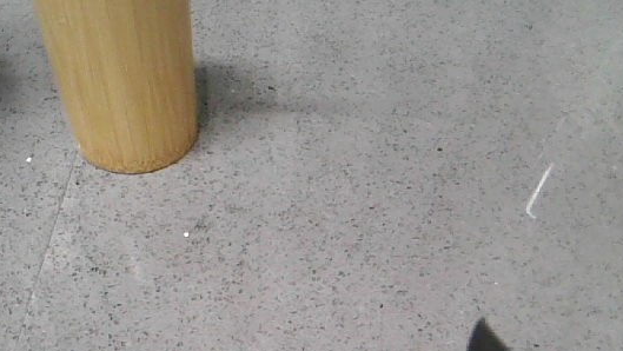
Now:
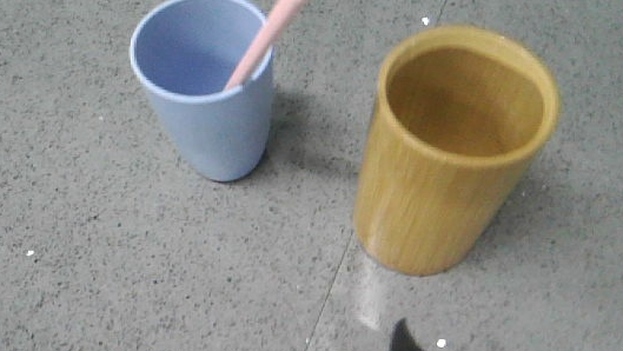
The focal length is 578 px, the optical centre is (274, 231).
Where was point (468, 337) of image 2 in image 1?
[207, 208]
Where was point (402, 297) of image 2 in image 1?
[137, 192]
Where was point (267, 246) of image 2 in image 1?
out of view
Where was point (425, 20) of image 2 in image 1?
out of view
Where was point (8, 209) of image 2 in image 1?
out of view
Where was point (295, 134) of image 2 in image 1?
[1, 88]
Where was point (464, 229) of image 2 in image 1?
[157, 85]
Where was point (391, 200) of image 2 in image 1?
[73, 66]
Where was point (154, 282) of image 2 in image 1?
out of view
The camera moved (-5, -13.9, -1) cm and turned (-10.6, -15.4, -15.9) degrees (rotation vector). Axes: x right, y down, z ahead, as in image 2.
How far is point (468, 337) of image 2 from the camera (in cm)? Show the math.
Match in image 1: (207, 208)
Lens distortion: small
With the camera's turn undone = (207, 208) rotated by (10.6, 15.4, 15.9) degrees = (387, 103)
Shift in y = 103 - 337 = -234 px
Pixels from centre = 103 - 231 = -128 px
Depth = (focal length * move down - pixels from centre * move ahead) / shift = (578 * (-13.9) - (-128) * (-1)) / (-234) = (-8034.2 - 128) / (-234) = -8162.2 / (-234) = 34.9 cm
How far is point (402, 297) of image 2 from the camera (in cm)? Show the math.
Match in image 1: (137, 192)
Lens distortion: small
With the camera's turn undone = (137, 192) rotated by (10.6, 15.4, 15.9) degrees = (322, 70)
Shift in y = 70 - 297 = -227 px
Pixels from centre = 70 - 231 = -161 px
Depth = (focal length * move down - pixels from centre * move ahead) / shift = (578 * (-13.9) - (-161) * (-1)) / (-227) = (-8034.2 - 161) / (-227) = -8195.2 / (-227) = 36.1 cm
